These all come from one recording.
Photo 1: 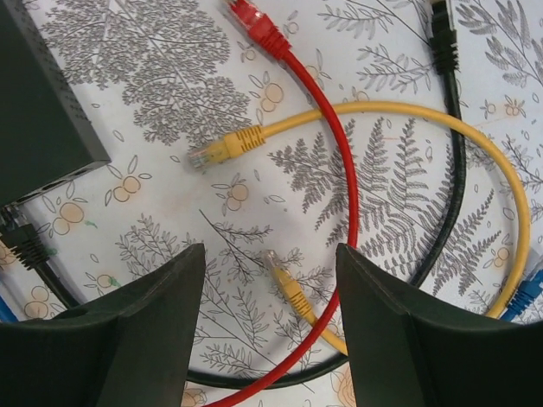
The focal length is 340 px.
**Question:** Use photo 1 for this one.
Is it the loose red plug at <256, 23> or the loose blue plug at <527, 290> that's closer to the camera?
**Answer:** The loose red plug.

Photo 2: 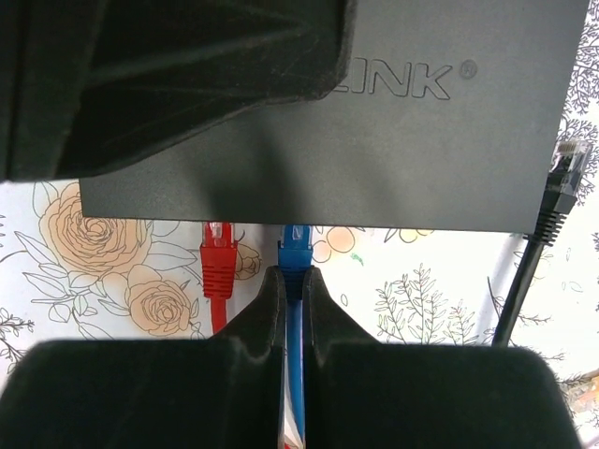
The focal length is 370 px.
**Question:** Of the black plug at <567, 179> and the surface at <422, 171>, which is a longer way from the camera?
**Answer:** The black plug at <567, 179>.

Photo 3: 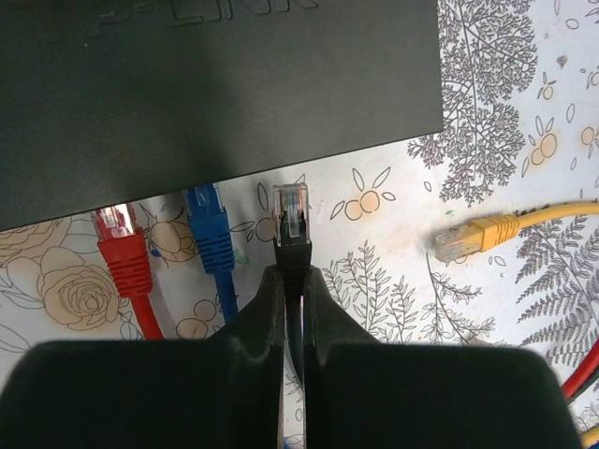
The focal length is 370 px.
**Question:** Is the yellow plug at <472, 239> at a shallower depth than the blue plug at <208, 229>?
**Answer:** Nope.

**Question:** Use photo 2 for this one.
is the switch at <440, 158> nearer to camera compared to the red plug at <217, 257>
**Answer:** Yep.

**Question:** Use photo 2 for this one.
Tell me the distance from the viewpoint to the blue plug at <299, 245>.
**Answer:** 13.9cm.

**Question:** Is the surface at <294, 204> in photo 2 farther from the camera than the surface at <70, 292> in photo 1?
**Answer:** Nope.

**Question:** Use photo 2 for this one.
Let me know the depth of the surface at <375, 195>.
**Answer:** 12.4cm.

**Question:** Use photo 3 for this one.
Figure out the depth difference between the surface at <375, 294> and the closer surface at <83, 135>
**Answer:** 7.1cm.

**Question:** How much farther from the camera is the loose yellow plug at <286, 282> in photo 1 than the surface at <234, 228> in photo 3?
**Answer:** 4.9cm.

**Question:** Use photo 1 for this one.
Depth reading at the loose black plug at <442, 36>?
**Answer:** 19.0cm.

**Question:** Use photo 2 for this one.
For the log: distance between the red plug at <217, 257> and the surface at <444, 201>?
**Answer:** 8.5cm.

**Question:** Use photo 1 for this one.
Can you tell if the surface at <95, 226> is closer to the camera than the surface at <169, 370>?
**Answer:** Nope.

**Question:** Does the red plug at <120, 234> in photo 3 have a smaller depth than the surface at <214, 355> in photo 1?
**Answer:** Yep.

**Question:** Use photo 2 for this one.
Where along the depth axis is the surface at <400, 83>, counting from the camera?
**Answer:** 11.5cm.

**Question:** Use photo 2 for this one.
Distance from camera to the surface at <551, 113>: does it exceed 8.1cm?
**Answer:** Yep.

